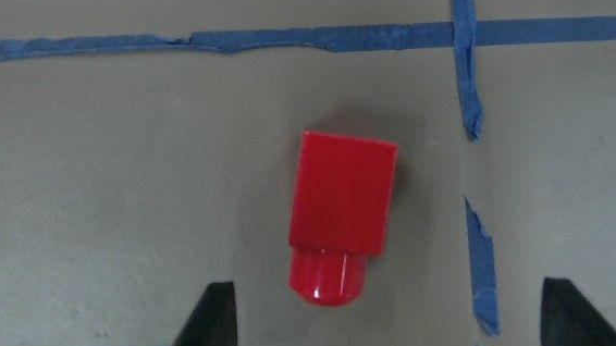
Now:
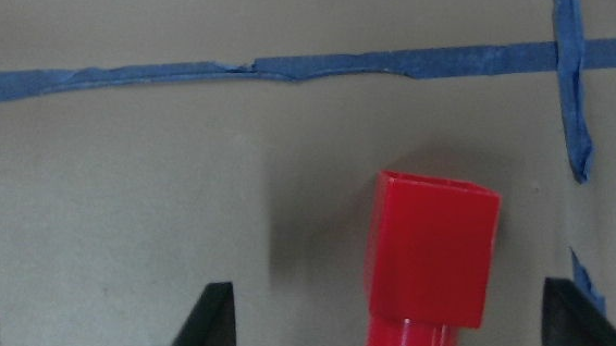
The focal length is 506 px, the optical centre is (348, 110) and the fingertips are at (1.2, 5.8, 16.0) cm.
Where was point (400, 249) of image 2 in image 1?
[315, 191]
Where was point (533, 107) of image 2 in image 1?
[433, 77]
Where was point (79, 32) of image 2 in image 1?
[30, 5]
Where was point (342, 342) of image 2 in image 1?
[271, 279]
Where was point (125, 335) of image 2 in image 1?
[75, 279]
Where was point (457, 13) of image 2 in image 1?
out of view
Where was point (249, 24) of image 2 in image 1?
[186, 2]
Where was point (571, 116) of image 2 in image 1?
[465, 85]
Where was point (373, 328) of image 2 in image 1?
[294, 258]
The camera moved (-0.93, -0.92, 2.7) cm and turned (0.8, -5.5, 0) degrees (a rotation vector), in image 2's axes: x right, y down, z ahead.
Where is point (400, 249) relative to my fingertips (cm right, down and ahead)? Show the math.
Same point in image 1: (315, 191)
Lens distortion: small
Corrected for the turn = (315, 191) rotated by (-0.8, 5.5, 0) degrees = (364, 198)
Parallax in y = 198 − 249 = -51 px
Pixels from centre = 198 − 110 = 88 px
Depth = (focal length × move down − pixels from centre × move ahead) ÷ parallax = (506 × (-0.92) − 88 × 2.7) ÷ (-51) = (-465.52 − 237.6) ÷ (-51) = -703.12 ÷ (-51) = 13.8 cm
Right of the camera = (x − centre x) × depth ÷ focal length = (400 − 348) × 13.8 ÷ 506 = 1.4 cm
Down from the camera = (y − centre y) × depth ÷ focal length = (249 − 110) × 13.8 ÷ 506 = 3.8 cm
Offset = (right, down, depth) − fingertips = (1.4, 3.8, 13.8) − (1.2, 5.8, 16.0) = (0.2, -2.0, -2.2) cm
Between the fingers? no
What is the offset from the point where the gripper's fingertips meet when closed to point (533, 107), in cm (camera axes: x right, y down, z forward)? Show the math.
Same point in image 1: (433, 77)
Lens distortion: small
Corrected for the turn = (433, 77) rotated by (-0.8, 5.5, 0) degrees = (484, 83)
Parallax in x = 484 − 533 = -49 px
Pixels from centre = 484 − 348 = 136 px
Depth = (focal length × move right − pixels from centre × move ahead) ÷ parallax = (506 × (-0.93) − 136 × 2.7) ÷ (-49) = (-470.58 − 367.2) ÷ (-49) = -837.78 ÷ (-49) = 17.1 cm
Right of the camera = (x − centre x) × depth ÷ focal length = (533 − 348) × 17.1 ÷ 506 = 6.3 cm
Down from the camera = (y − centre y) × depth ÷ focal length = (107 − 110) × 17.1 ÷ 506 = -0.1 cm
Offset = (right, down, depth) − fingertips = (6.3, -0.1, 17.1) − (1.2, 5.8, 16.0) = (5.1, -5.9, 1.1) cm
Between the fingers? no
